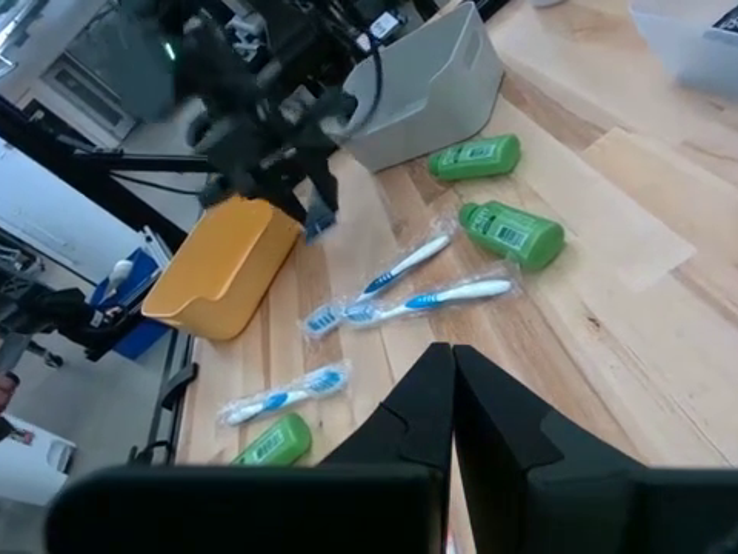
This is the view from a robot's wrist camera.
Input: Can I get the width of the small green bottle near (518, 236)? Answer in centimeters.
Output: 4
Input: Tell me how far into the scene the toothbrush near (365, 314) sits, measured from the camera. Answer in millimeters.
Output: 446
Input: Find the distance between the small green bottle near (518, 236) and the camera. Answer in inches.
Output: 14
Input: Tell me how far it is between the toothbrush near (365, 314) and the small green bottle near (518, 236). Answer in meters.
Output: 0.16
